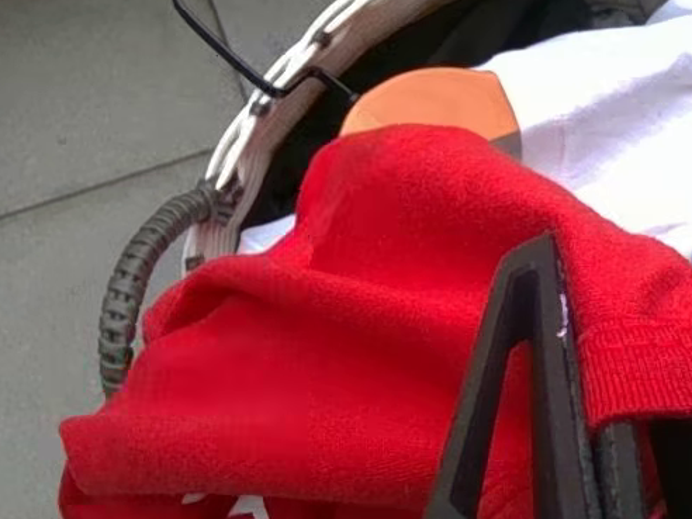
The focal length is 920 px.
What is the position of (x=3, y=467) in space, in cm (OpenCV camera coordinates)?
(-25.8, 16.0, 73.3)

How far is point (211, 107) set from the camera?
28.90 inches

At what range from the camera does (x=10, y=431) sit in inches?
28.78

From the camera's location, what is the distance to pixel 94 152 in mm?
726

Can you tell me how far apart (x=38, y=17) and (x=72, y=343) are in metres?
0.243

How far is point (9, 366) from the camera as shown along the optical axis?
0.728 metres

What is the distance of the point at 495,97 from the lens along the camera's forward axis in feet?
1.345

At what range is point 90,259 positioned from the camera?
0.730 metres

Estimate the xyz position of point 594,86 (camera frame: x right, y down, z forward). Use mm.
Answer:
(113, -79, 409)

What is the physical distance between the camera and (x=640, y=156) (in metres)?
0.419

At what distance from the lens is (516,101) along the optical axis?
0.410 meters

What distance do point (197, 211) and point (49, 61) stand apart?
0.379 metres

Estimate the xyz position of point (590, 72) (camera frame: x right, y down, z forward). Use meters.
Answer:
(0.111, -0.086, 0.411)

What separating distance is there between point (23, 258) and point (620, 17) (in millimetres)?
475

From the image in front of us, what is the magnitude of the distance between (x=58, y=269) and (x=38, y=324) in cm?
4.4

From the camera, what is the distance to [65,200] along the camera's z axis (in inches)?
28.57
